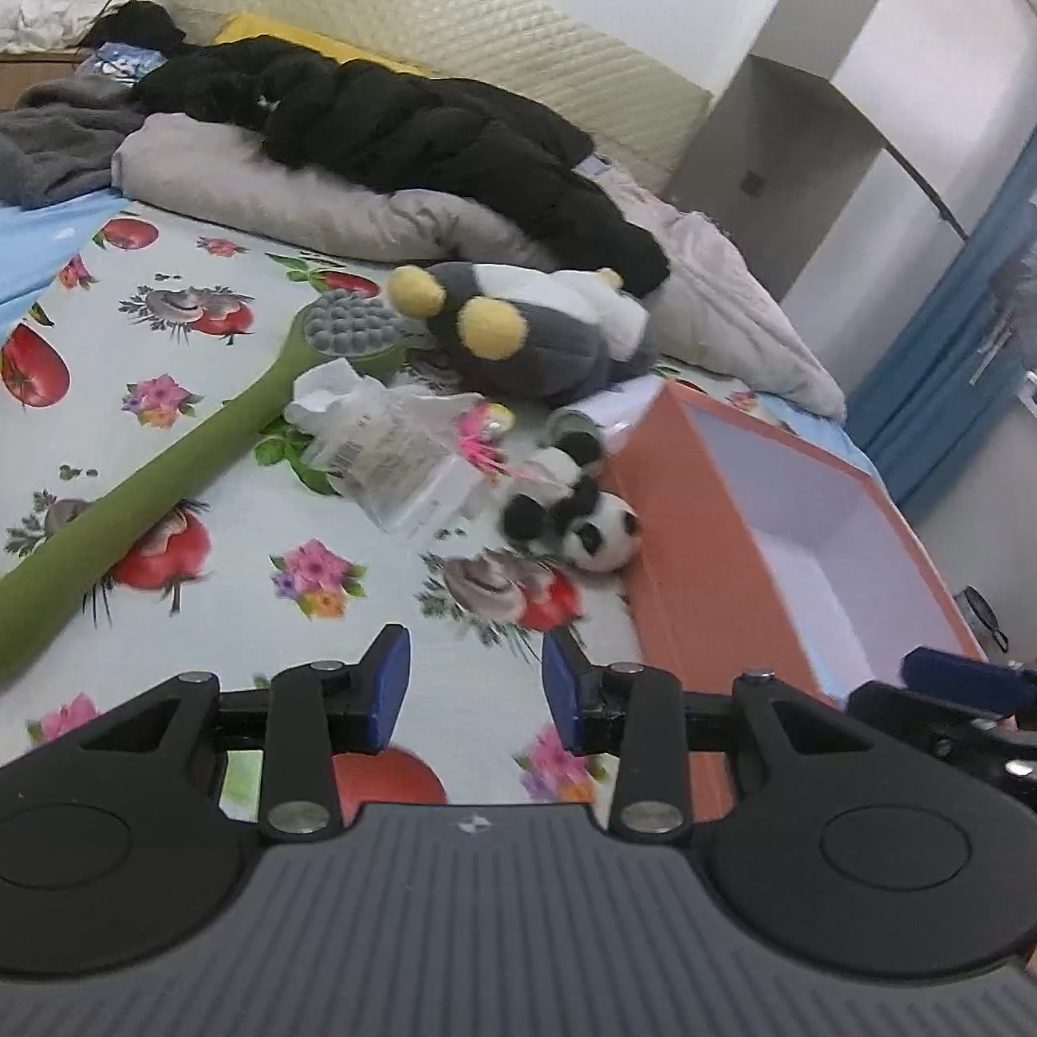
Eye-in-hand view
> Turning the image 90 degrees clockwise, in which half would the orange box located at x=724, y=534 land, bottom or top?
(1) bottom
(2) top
1
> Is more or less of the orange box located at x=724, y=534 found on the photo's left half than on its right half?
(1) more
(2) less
2
